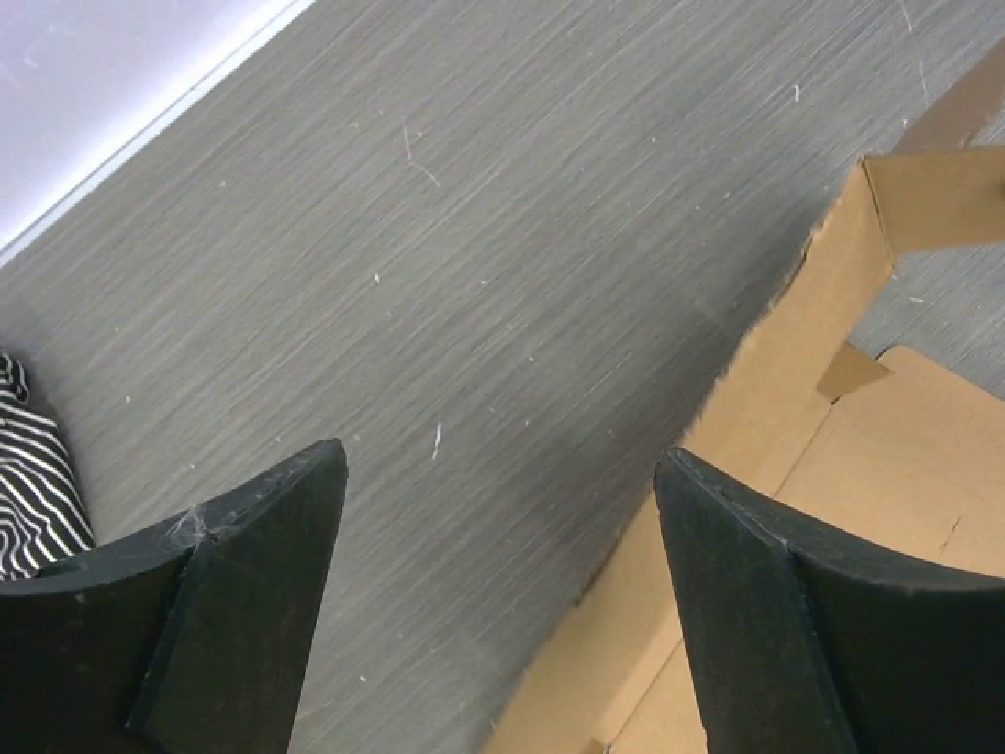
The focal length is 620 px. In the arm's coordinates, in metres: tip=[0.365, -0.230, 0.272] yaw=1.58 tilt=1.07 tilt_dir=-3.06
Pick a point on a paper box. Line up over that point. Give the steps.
Paper box: at (884, 446)
Where the gripper would land: (546, 476)
Error right in the image: about 0.209 m
Error up in the image: about 0.019 m
Image right, in the arm's axes = (cos(yaw), sin(yaw)) = (cos(1.58), sin(1.58)) = (-0.009, 1.000)
Image up, in the arm's axes = (-sin(yaw), cos(yaw)) = (-1.000, -0.009)
Move = error right * image right + error up * image up = 0.209 * (-0.009, 1.000) + 0.019 * (-1.000, -0.009) = (-0.021, 0.209) m
Goal = tip + move = (0.365, -0.230) + (-0.021, 0.209) = (0.344, -0.021) m
Length of the move = sqrt((-0.021)^2 + 0.209^2) = 0.210 m
Lined up already (within 0.02 m)? 0.210 >= 0.02, so no
